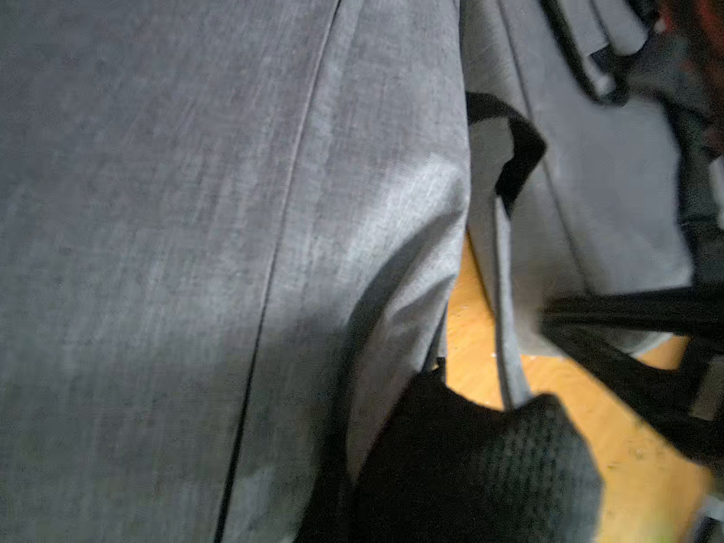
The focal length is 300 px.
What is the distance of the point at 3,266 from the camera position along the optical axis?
0.183 feet

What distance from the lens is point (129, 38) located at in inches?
2.71

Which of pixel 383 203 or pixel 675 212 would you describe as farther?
pixel 675 212

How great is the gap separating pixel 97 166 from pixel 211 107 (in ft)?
0.092

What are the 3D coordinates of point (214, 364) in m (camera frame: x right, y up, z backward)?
(-0.036, -0.021, -0.072)

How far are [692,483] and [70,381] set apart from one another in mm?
561

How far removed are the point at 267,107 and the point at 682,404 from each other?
19.9 centimetres

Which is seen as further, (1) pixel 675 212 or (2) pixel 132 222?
(1) pixel 675 212

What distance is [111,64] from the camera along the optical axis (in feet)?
0.219

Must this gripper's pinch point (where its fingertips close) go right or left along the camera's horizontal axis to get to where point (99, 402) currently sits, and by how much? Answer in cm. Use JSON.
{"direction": "left", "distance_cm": 5.1}

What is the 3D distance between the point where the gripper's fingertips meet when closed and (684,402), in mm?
152

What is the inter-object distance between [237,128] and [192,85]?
1.4 centimetres

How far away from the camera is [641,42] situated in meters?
0.268

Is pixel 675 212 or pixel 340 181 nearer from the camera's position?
pixel 340 181

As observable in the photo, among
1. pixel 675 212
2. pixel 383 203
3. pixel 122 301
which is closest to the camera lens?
pixel 122 301

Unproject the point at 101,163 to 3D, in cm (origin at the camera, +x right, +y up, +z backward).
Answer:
(-5.8, 2.2, -6.3)

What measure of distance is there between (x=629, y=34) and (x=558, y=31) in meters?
0.093

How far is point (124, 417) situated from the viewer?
65 mm

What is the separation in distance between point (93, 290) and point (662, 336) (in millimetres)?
233

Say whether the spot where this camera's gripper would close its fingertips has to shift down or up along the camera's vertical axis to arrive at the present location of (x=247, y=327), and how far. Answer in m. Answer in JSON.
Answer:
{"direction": "up", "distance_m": 0.037}

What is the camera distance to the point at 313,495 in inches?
2.76

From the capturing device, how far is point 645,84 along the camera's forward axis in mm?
260

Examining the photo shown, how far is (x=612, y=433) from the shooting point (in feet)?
0.989

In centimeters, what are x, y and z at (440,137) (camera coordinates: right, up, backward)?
(2.4, 3.9, -9.6)

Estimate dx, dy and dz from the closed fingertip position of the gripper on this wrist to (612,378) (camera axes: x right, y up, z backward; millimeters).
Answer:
(135, -2, -72)

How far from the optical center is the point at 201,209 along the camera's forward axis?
0.225 ft

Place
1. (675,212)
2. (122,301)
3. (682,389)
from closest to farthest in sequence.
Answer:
(122,301) → (682,389) → (675,212)
